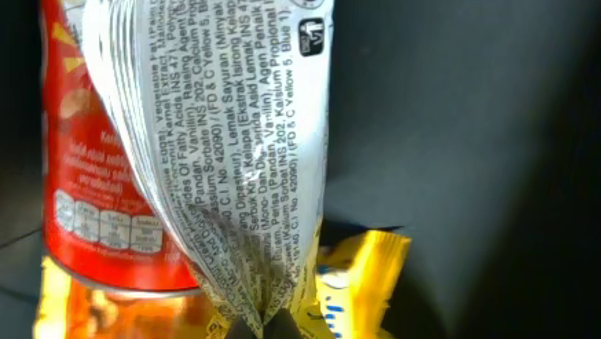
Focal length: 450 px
Q: The surface at <373, 149> is how far from the camera?
A: 0.153 meters
Q: Is the surface at <340, 262> in front of the surface at <230, 75>, as seen from the camera? Return a boolean.
A: False
Q: Estimate depth: the surface at <380, 105>.
A: 0.148 meters
Q: Find the distance between the surface at <223, 17> and the camera.
A: 0.075 meters
Q: Could you estimate how far the surface at <193, 236> is from the camera?
A: 0.082 meters
Q: How far from the camera would you say the surface at <150, 61> is?
A: 0.077 meters
